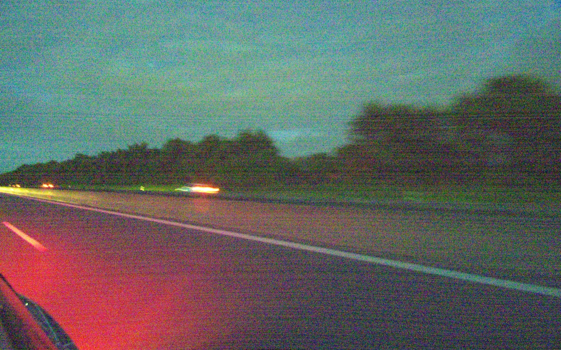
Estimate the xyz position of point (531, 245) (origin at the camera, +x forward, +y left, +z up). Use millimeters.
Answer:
(4269, -3737, -1024)

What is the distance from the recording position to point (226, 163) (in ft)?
152

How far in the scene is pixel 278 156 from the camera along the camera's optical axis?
138 feet

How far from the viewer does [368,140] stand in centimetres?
3242

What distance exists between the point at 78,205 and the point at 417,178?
27.8 m

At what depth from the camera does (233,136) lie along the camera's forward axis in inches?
1775

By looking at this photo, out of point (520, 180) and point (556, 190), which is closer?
point (556, 190)

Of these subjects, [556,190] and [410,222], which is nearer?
[410,222]

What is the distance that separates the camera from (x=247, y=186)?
4319 cm

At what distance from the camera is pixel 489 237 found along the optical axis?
4626 millimetres

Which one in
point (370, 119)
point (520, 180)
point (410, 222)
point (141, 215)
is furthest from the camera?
point (370, 119)

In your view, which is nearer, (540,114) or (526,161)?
(540,114)

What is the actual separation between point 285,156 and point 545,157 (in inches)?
1048

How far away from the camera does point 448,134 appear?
25693 millimetres

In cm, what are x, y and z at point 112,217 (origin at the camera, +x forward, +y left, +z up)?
(1166, 655, -168)

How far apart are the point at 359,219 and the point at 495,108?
2517 centimetres

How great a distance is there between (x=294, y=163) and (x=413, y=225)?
32603mm

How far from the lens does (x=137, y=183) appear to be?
224 ft

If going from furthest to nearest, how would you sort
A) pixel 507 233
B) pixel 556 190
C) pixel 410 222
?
pixel 556 190, pixel 410 222, pixel 507 233

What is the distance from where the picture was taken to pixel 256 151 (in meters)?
42.3

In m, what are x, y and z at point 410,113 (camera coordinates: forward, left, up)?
(28.76, -13.30, 5.79)

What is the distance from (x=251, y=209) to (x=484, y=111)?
25.1 m

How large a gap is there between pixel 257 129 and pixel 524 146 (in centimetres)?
2992
